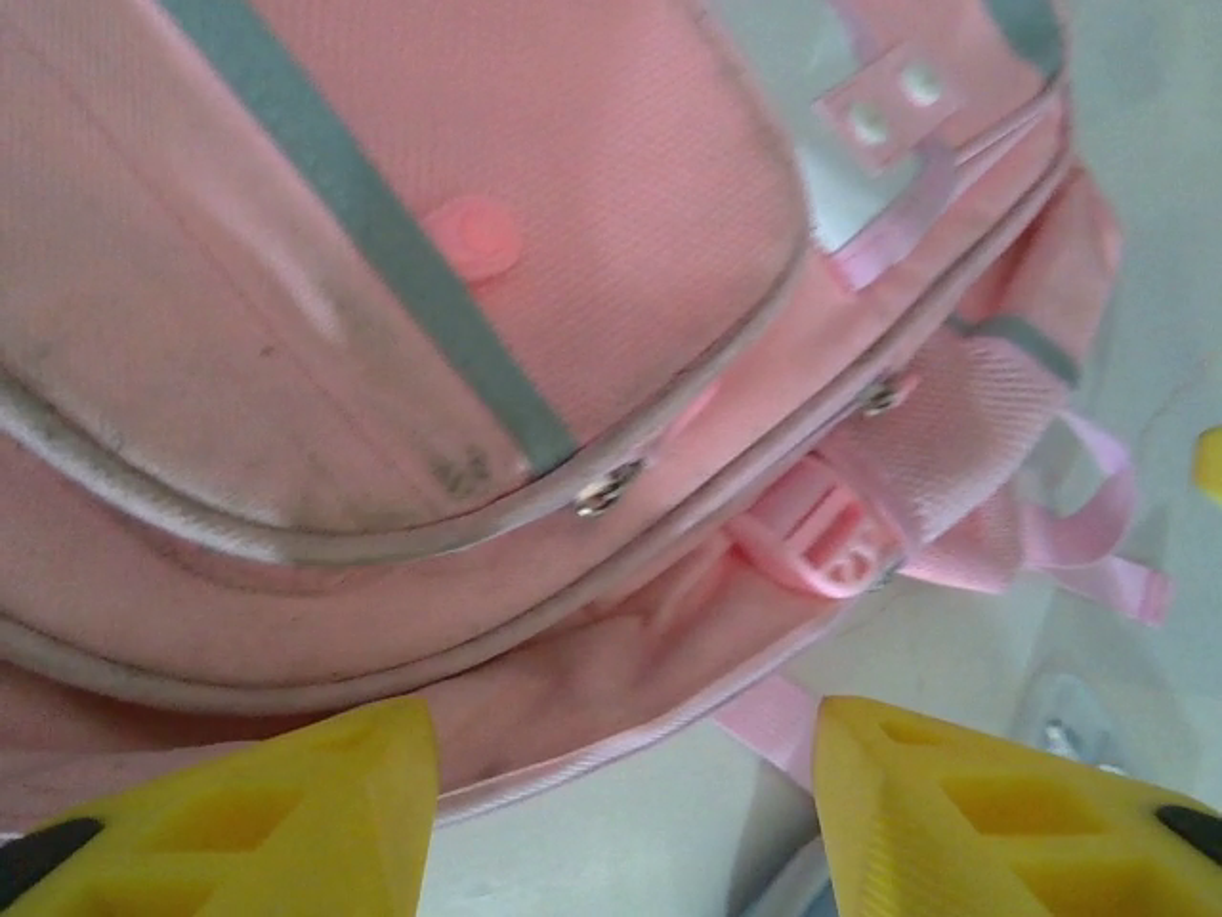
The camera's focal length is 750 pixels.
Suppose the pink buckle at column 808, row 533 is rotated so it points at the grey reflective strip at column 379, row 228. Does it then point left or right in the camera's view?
left

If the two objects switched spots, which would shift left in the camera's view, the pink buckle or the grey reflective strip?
the pink buckle

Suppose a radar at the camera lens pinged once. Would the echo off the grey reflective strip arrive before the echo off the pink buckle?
yes

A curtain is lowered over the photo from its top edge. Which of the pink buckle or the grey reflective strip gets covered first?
the grey reflective strip

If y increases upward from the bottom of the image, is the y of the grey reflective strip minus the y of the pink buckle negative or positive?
positive

